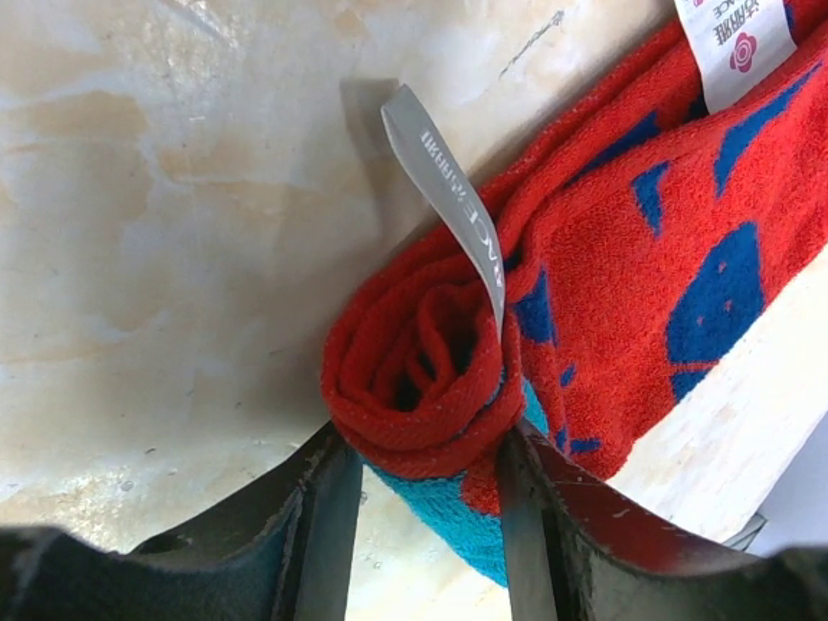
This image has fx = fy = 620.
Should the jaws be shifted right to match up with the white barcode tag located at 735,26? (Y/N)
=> Y
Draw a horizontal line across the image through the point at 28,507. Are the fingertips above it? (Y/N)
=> Y.
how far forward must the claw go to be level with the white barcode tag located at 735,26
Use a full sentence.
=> Only counting the approach direction, the white barcode tag located at 735,26 is forward of the fingertip plane by 7.2 cm.
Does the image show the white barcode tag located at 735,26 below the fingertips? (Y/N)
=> N.
